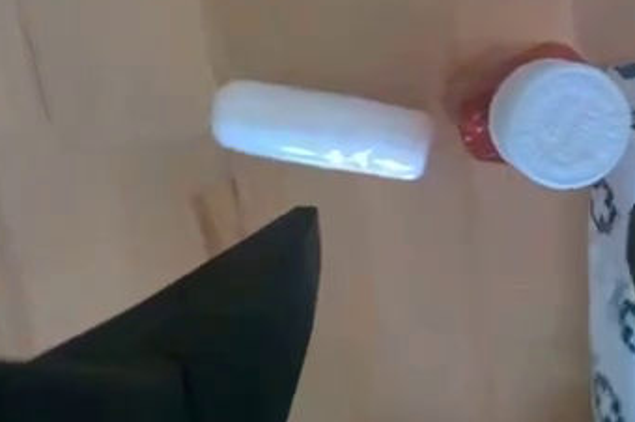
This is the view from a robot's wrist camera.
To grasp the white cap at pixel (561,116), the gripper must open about 0.033 m.
